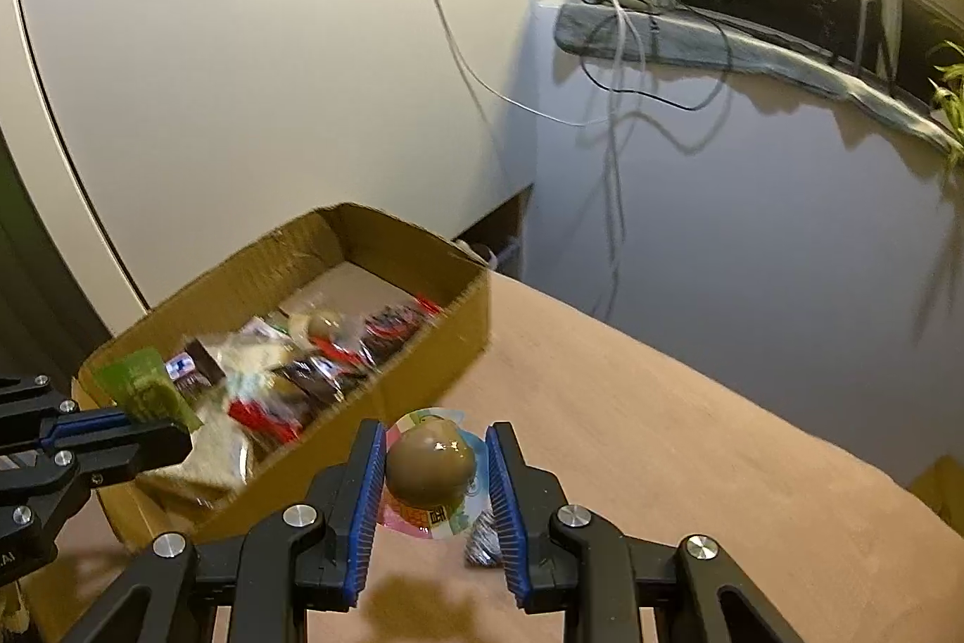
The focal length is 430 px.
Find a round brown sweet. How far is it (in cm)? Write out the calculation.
Location: (429, 465)
Edges: (391, 493), (467, 444)
Span in the image = sqrt((467 - 391)^2 + (493 - 444)^2) = 90 px
Physical span ≈ 2.5 cm
Distance = focal length * physical span / span in the image = 430 * 2.5 / 90 = 11.9 cm
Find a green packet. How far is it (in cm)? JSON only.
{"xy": [136, 382], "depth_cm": 11.9}
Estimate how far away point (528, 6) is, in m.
0.516
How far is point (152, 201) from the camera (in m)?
0.294
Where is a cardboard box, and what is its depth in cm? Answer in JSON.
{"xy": [406, 255], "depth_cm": 32.1}
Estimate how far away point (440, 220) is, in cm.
59.7
